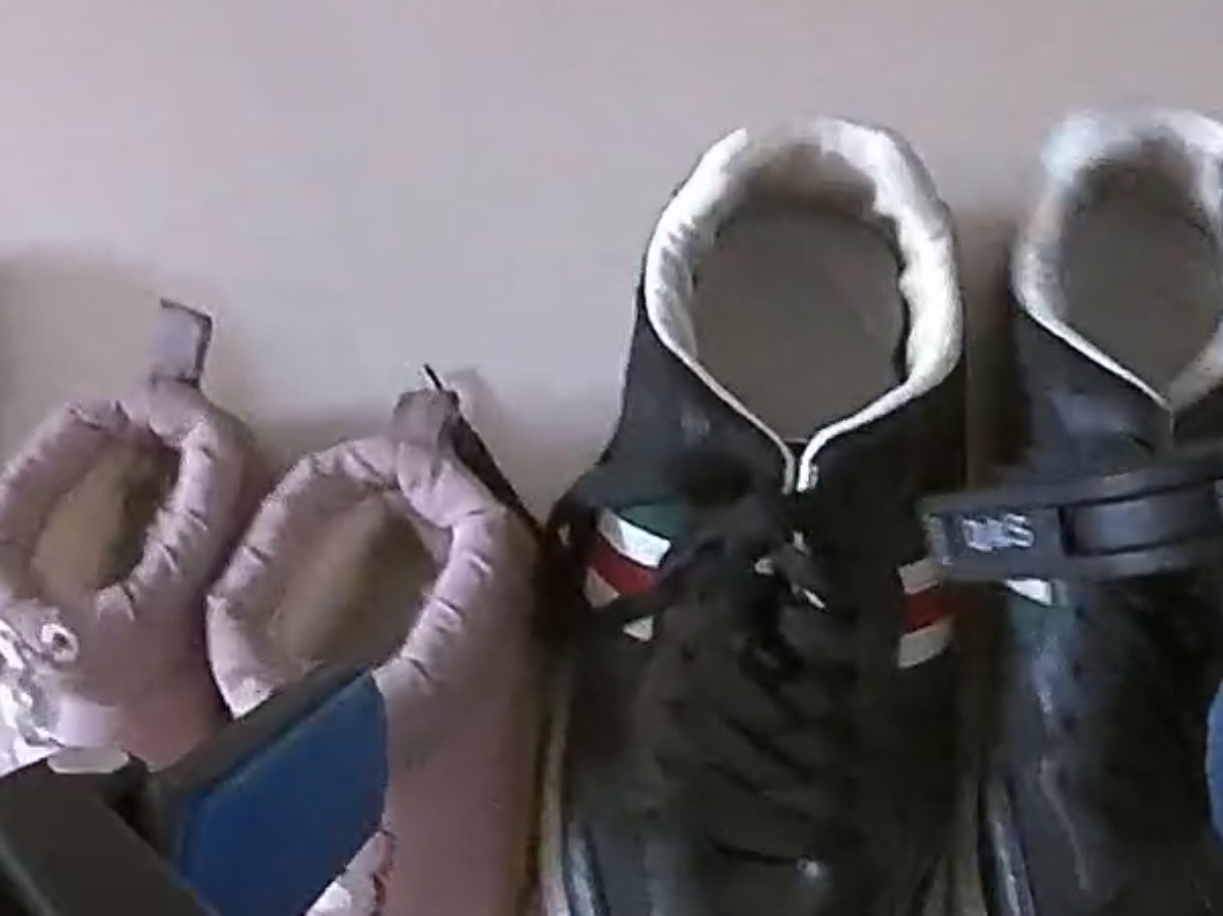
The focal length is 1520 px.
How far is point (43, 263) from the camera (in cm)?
44.8
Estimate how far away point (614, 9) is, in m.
0.511
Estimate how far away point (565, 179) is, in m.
0.478
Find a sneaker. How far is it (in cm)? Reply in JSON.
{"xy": [750, 784], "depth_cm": 33.4}
